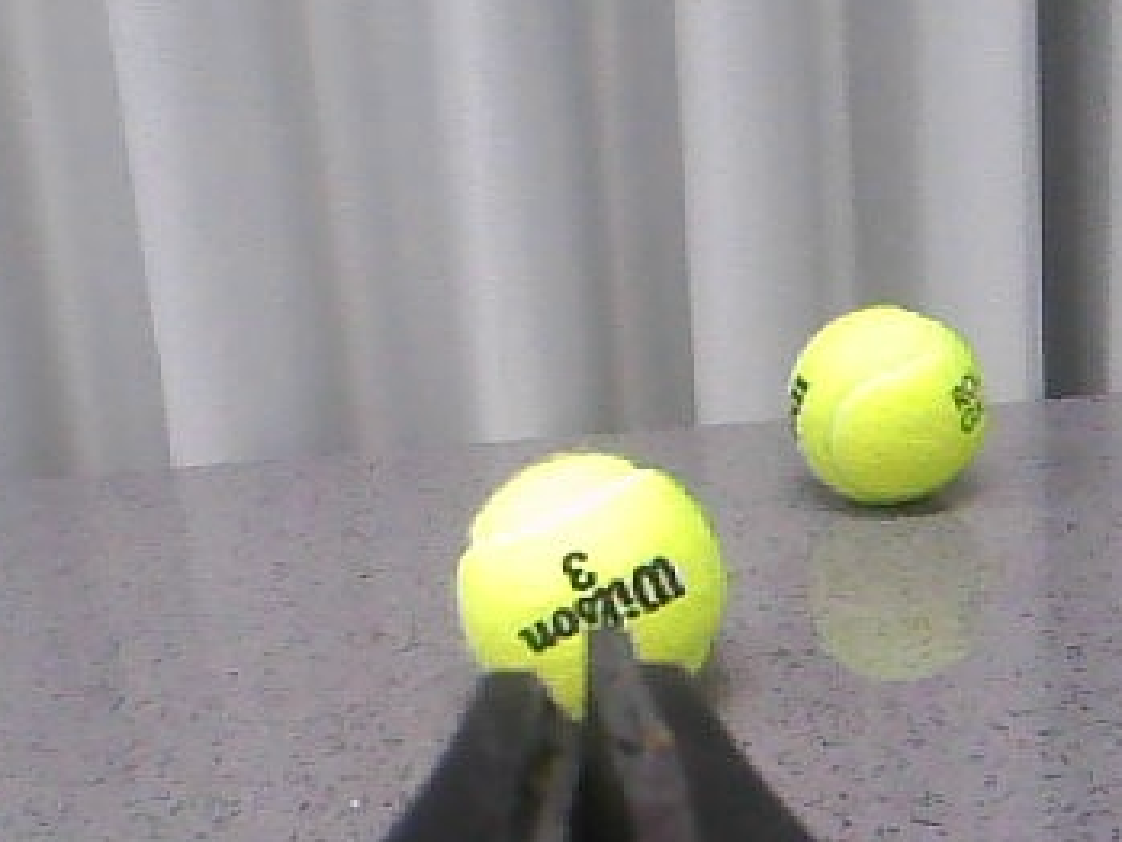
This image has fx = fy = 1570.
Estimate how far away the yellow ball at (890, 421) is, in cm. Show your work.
Real span ≈ 6.5 cm
Endpoints: (868, 311), (906, 500)
Span in pixels = √((906 − 868)² + (500 − 311)²) = 193 px
Depth = focal length × real span / span in pixels = 1570 × 6.5 / 193 = 52.9 cm
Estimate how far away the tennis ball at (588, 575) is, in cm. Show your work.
Real span ≈ 6.6 cm
Endpoints: (465, 626), (712, 526)
Span in pixels = √((712 − 465)² + (626 − 526)²) = 266 px
Depth = focal length × real span / span in pixels = 1570 × 6.6 / 266 = 39.0 cm
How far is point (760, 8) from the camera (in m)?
0.630
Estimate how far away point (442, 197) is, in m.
0.656
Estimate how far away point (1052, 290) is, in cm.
67.3
